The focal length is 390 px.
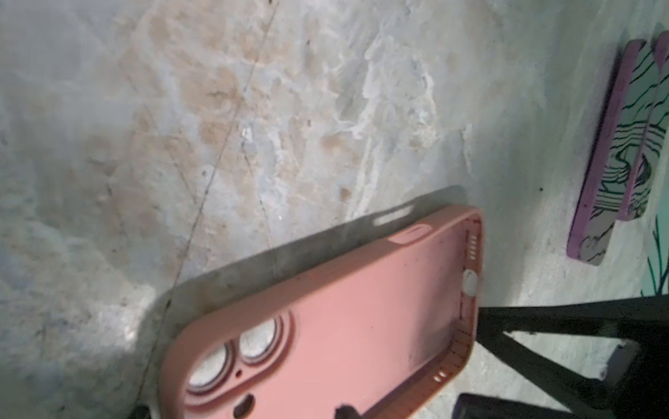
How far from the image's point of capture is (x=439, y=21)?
153mm

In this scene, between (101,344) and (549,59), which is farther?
(549,59)

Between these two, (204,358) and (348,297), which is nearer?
(204,358)

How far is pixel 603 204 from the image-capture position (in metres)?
0.332

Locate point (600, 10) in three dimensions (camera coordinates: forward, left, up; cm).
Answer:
(27.9, -15.4, 11.3)

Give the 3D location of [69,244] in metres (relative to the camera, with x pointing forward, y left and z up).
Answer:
(0.068, 0.053, -0.007)

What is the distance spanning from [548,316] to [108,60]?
0.207 m

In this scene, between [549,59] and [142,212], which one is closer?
[142,212]

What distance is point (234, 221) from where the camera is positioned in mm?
99

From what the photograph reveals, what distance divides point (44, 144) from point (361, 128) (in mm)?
93

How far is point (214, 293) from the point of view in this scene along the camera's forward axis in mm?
98

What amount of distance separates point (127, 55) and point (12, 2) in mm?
21

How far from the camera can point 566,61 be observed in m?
0.253

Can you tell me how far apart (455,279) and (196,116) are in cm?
14.5

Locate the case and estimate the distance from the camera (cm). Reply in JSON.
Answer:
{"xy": [324, 355], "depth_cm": 13.4}

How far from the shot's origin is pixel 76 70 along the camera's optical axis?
6.4cm

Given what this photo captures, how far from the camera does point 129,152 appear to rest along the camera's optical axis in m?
0.075

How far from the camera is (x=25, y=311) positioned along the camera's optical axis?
64 millimetres
